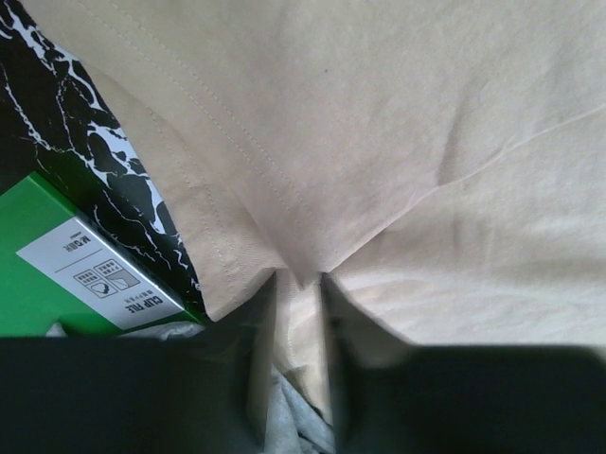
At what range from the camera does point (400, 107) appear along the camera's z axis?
0.138 metres

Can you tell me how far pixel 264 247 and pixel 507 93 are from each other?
11.8 cm

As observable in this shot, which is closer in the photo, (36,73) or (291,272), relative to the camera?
(36,73)

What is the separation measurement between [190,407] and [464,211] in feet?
0.526

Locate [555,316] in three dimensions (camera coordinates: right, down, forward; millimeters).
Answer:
(143, 49, 208)

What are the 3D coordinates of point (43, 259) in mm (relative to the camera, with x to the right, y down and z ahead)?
(-130, 15, 182)

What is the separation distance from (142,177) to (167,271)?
0.058m

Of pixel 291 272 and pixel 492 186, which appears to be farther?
pixel 291 272

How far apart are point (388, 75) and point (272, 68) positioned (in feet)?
0.136

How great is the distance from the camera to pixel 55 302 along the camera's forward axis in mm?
207

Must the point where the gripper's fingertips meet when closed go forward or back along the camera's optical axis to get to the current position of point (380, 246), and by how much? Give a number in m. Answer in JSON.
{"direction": "forward", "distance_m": 0.030}

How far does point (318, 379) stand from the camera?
250 millimetres

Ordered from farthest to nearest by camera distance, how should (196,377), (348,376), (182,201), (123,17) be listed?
(182,201)
(123,17)
(348,376)
(196,377)

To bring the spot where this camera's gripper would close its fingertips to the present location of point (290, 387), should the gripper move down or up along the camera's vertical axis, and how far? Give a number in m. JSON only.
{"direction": "down", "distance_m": 0.079}

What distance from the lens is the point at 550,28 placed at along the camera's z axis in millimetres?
120

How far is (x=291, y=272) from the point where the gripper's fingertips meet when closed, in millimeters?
35

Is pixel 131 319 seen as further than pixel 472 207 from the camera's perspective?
Yes

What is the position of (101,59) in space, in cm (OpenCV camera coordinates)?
(-6.9, -5.8, 12.4)

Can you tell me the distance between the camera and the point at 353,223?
0.167 meters

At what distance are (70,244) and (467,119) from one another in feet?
0.594

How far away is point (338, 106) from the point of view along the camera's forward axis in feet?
0.453

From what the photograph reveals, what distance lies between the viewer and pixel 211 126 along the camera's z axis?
0.143m

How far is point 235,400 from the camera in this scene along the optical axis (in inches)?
1.85

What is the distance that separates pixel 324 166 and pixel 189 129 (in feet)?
0.182

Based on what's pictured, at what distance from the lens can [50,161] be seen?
0.160 metres

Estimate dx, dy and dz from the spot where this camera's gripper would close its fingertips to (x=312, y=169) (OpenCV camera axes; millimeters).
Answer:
(5, -45, 5)

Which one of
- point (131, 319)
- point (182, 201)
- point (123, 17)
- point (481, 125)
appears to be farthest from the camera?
point (131, 319)
